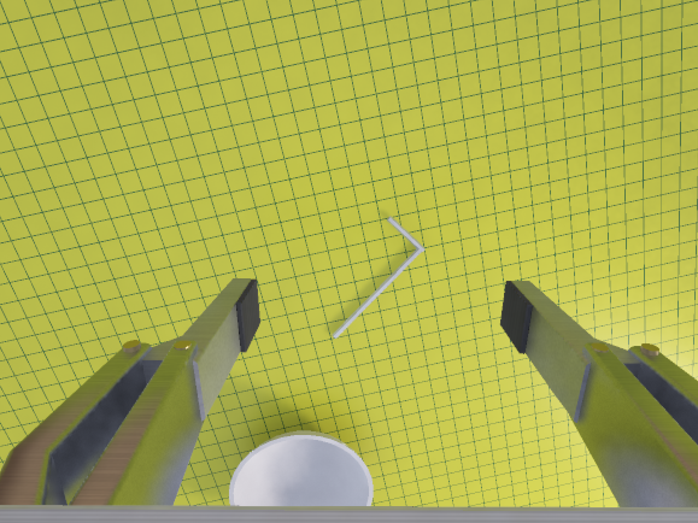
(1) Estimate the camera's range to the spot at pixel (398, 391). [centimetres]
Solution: approx. 28.3 centimetres
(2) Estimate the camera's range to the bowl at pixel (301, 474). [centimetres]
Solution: approx. 29.6 centimetres
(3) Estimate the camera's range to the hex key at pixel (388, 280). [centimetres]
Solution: approx. 25.6 centimetres
